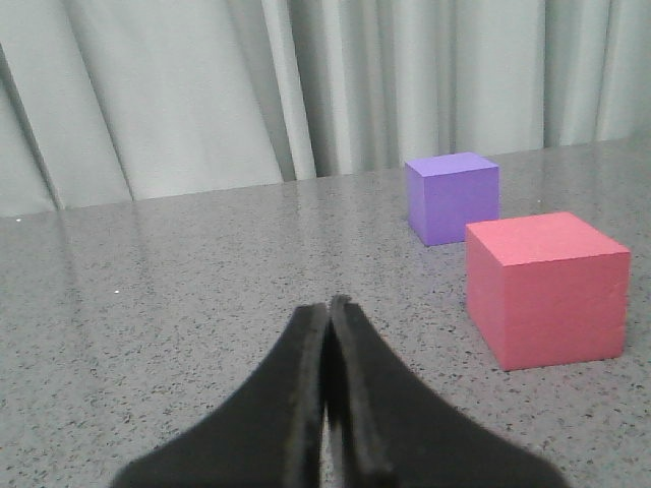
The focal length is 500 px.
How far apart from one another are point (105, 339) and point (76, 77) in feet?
1.278

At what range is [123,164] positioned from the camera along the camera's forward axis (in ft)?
2.123

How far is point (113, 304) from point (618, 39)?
649 mm

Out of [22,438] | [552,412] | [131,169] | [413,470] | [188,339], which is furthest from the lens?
[131,169]

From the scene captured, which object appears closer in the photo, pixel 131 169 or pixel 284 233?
pixel 284 233

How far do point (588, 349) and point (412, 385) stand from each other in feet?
0.680

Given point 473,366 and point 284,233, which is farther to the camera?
point 284,233

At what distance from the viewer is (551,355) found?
248 millimetres

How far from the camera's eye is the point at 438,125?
0.672 meters

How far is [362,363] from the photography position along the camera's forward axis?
0.087 meters

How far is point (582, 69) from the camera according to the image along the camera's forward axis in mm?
639

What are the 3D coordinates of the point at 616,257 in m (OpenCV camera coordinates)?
(0.134, 0.017, 0.232)

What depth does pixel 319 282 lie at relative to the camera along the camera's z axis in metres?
0.369

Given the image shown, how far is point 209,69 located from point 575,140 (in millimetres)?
486

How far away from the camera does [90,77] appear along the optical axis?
1.993 ft

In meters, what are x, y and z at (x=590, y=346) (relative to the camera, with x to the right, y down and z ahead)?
(0.130, 0.061, 0.248)

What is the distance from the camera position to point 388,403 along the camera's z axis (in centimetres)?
7.4

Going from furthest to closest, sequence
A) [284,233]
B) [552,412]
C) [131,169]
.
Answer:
[131,169], [284,233], [552,412]

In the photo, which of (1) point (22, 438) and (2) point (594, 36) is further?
(2) point (594, 36)

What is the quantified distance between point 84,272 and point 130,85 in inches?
10.92

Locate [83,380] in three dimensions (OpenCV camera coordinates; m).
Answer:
(-0.138, 0.091, 0.286)

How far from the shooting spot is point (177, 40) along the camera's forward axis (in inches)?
23.56

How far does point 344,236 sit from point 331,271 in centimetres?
7.4
